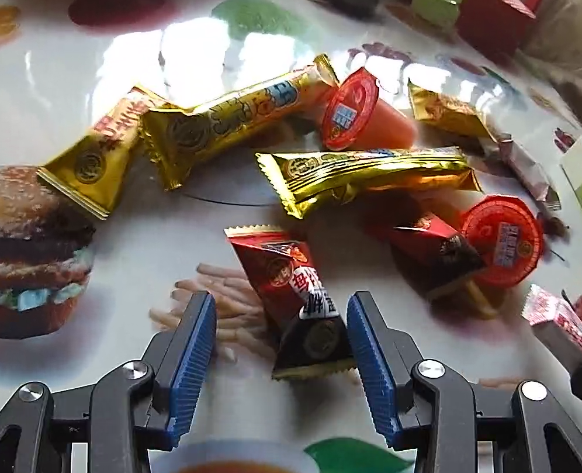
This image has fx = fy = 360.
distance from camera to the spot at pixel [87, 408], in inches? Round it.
3 in.
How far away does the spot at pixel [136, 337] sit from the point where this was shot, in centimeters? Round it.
12 cm.
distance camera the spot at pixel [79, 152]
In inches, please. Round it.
5 in.
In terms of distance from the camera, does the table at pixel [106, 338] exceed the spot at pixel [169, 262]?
No.
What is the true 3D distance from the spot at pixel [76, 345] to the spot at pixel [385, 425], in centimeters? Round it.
11 cm.
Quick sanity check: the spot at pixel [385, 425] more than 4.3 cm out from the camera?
Yes.
